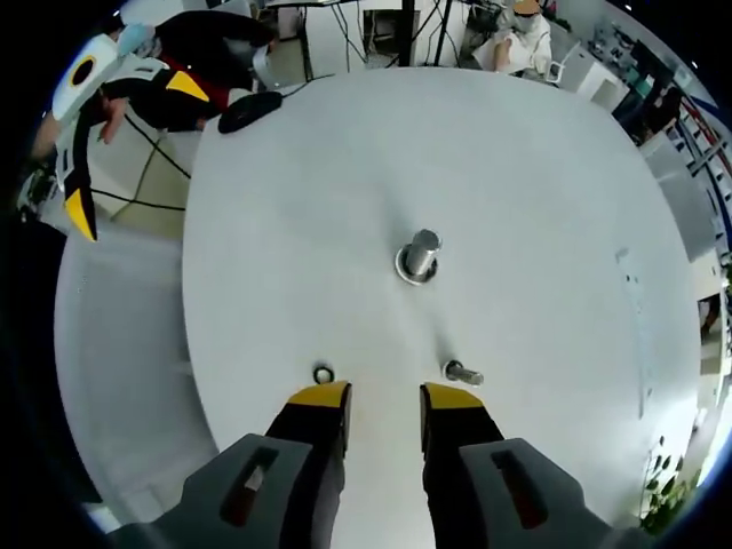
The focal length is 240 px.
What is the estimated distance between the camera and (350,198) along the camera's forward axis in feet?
0.787

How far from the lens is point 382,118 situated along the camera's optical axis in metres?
0.275

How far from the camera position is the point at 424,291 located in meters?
0.215

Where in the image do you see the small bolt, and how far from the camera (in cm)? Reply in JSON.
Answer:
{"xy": [460, 372], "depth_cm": 16.8}

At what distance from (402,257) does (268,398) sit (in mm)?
178

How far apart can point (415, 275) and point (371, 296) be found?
0.044 metres

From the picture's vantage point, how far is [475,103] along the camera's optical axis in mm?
293

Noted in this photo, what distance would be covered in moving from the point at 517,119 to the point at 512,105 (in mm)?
48

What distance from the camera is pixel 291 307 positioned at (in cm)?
21.1

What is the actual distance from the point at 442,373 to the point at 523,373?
8.7cm

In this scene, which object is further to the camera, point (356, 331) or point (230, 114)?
point (230, 114)

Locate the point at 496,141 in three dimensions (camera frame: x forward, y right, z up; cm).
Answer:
(26.9, 17.1, 19.3)

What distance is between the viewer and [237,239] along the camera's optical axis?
0.230m

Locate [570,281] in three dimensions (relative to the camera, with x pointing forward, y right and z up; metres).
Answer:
(0.217, 0.229, -0.003)

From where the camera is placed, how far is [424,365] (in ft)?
0.650

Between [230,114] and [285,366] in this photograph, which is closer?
[285,366]

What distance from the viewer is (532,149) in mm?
269

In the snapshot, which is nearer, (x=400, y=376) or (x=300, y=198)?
(x=400, y=376)
